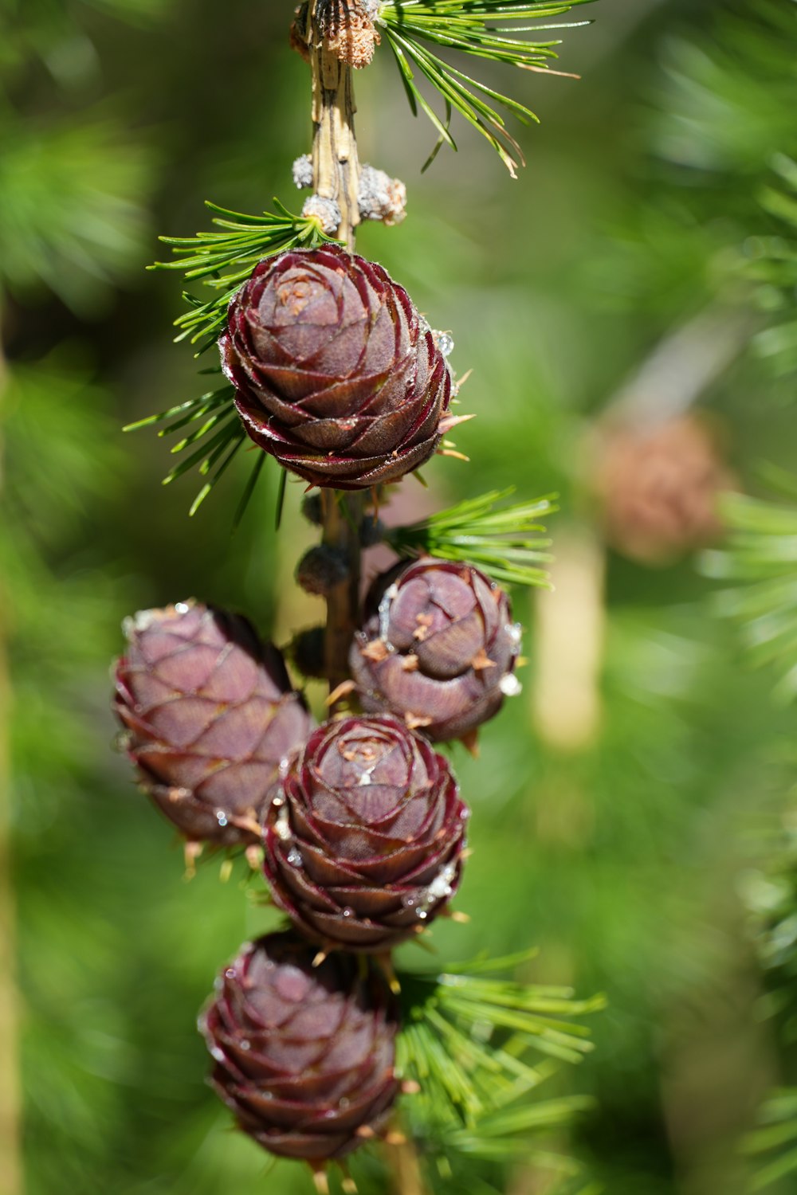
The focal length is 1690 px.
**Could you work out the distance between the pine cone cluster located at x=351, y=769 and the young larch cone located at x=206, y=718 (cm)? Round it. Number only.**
2

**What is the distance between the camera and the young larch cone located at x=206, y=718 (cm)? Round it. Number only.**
19

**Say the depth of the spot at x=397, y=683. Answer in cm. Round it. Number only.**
19

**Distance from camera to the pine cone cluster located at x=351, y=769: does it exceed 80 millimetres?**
Yes

